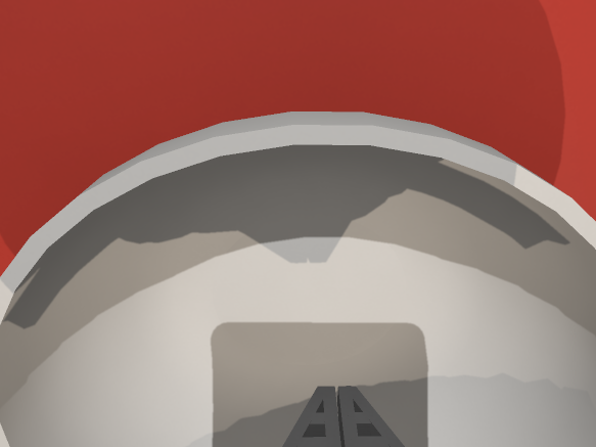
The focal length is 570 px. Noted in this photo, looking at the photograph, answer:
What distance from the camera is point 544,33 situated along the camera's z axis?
11.7 cm

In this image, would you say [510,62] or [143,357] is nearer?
[510,62]

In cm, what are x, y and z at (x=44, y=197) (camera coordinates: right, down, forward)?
(-6.0, -0.6, 13.5)

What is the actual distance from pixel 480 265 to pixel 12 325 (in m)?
0.10

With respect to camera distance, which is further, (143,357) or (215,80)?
(143,357)

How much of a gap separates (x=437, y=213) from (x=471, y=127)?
2.1 centimetres

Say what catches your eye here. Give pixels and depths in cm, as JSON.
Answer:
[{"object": "bowl", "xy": [310, 299], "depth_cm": 14.8}]

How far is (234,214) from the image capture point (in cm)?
13.3

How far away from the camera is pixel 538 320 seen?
0.429ft

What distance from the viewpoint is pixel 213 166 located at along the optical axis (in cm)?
11.4

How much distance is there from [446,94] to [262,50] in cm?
4.1

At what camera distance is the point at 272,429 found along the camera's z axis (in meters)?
0.16

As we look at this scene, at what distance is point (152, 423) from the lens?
5.91 inches

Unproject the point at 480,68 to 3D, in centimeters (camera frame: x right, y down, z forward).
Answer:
(3.9, -3.3, 12.1)

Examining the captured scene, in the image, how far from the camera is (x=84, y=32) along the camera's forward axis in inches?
4.54

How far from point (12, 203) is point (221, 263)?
0.167ft

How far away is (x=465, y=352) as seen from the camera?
5.91 inches
